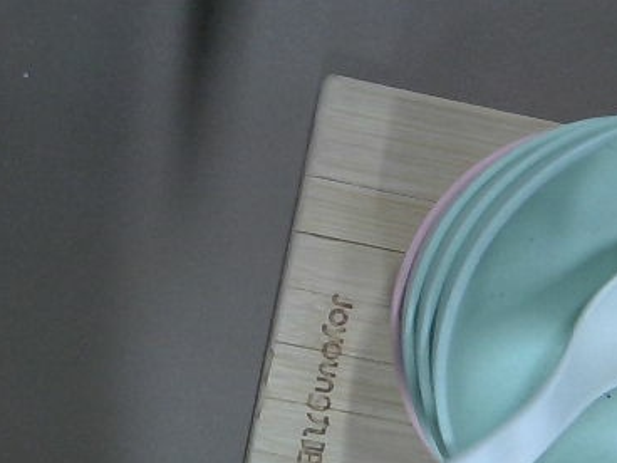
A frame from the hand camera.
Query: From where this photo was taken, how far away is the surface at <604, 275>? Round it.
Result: It's about 0.25 m away.
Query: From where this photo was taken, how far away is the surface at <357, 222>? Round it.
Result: It's about 0.31 m away.
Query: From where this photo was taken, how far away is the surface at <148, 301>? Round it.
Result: It's about 0.32 m away.
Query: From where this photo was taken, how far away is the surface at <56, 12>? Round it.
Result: It's about 0.31 m away.
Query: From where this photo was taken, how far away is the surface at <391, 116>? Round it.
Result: It's about 0.31 m away.
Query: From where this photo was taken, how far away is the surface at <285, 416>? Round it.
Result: It's about 0.31 m away.
